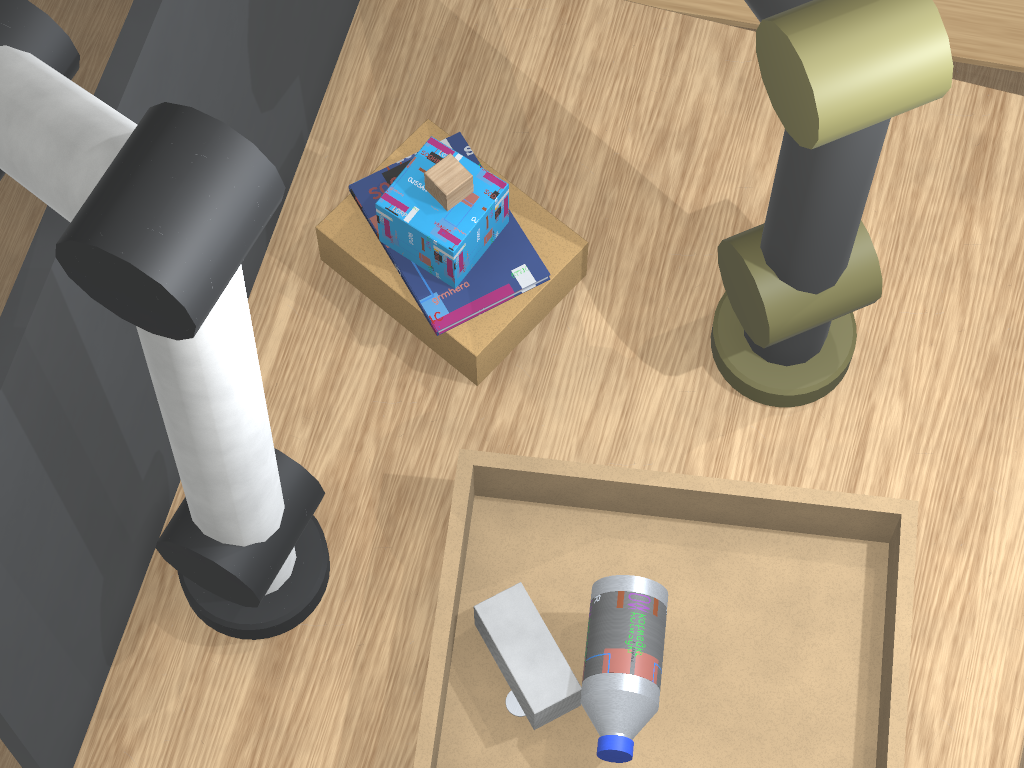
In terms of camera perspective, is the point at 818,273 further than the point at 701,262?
No

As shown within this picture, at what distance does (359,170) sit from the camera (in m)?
2.202

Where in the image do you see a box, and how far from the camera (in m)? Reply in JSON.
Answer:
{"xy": [437, 227], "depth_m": 2.009}

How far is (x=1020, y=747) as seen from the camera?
196.8 centimetres

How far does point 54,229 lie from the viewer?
5.191 ft

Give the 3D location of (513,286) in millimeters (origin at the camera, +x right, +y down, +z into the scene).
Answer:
(1, -88, 2065)

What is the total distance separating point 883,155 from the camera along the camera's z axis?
220.8 cm

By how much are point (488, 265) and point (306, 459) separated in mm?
241

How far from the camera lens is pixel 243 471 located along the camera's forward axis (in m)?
1.728

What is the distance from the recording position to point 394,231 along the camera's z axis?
80.46 inches

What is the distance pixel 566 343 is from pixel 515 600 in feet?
0.916

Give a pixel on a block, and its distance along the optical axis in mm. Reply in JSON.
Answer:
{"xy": [527, 655], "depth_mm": 1945}

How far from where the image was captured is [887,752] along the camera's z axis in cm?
189.1

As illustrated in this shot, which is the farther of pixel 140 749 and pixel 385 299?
pixel 385 299

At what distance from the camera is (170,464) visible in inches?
79.54

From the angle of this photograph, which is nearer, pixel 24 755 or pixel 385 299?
pixel 24 755

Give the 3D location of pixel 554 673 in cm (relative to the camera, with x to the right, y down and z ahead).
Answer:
(3.6, 24.5, 193.8)

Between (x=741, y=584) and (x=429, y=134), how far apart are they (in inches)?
20.07

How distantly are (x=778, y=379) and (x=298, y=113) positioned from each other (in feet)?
1.683
